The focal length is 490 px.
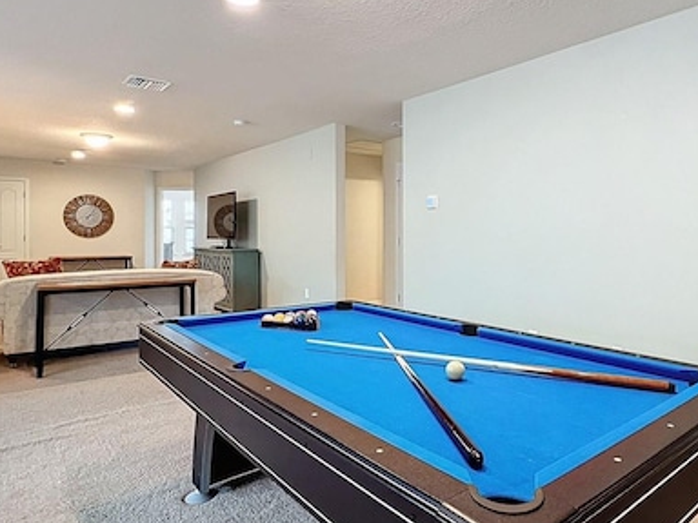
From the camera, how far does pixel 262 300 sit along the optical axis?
23.1ft

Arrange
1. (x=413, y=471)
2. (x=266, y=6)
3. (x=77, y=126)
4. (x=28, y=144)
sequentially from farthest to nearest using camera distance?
(x=28, y=144) → (x=77, y=126) → (x=266, y=6) → (x=413, y=471)

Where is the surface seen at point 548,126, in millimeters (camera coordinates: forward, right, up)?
(3116, 1354, 921)

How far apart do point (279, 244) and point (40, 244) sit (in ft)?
15.2

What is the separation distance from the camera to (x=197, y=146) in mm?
7001

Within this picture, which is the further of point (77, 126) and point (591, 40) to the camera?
point (77, 126)

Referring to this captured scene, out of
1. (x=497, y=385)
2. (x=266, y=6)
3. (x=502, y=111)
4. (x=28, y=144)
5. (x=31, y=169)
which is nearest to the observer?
(x=497, y=385)

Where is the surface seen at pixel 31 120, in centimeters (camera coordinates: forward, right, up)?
(550, -325, 150)

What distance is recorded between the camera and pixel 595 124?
2817 mm

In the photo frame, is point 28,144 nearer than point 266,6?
No

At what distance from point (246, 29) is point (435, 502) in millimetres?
2834

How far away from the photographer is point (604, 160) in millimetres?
2775

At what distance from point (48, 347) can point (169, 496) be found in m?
2.74

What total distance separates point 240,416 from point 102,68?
3240 millimetres

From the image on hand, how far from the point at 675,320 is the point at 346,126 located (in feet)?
12.9

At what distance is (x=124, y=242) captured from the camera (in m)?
9.40

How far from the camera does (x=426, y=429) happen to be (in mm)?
1116

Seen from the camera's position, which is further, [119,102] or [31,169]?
[31,169]

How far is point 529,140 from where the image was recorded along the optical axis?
325cm

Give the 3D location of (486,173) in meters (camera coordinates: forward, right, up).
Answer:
(3.61, 1.06, 0.68)

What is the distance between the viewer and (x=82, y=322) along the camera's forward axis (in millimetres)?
4550

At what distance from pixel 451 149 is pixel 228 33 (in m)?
1.90

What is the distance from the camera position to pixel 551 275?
3133 mm
